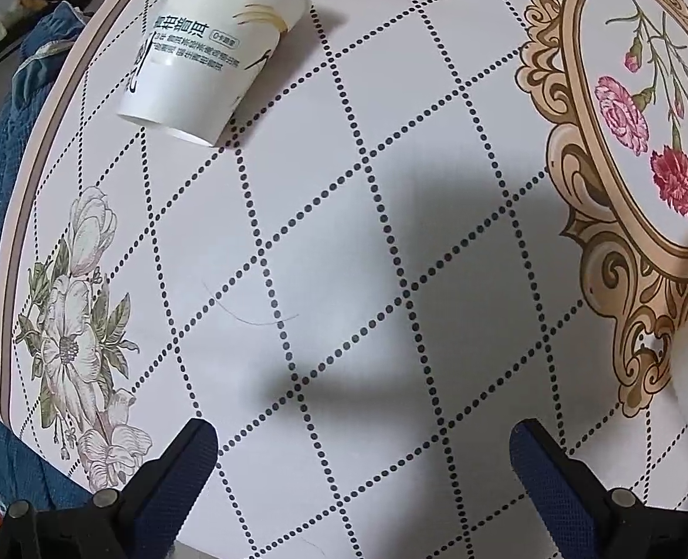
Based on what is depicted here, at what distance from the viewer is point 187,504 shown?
7.8cm

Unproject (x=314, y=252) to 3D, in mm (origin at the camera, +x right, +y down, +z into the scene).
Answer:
(-14, -13, 165)

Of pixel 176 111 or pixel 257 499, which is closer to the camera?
pixel 176 111

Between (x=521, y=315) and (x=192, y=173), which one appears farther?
(x=192, y=173)

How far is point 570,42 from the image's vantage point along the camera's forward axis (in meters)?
0.153

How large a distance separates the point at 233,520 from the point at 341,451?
0.079 m

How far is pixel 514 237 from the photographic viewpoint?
0.508ft

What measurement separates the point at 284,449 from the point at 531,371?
0.127m

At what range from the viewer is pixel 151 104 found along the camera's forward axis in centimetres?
12.0

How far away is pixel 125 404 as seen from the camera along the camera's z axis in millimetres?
172

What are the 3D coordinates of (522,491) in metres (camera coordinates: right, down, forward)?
(0.093, 0.109, 0.145)

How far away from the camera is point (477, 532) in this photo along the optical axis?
14.6cm

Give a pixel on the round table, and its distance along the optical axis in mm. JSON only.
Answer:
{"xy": [336, 246], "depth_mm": 164}

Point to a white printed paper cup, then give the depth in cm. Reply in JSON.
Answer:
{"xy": [210, 44], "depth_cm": 11.8}

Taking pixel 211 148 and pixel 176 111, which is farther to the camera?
pixel 211 148

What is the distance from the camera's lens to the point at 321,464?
0.159m

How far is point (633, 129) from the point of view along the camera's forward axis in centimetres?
14.7

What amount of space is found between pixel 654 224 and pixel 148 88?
25.9 centimetres

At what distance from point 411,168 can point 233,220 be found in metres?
0.089
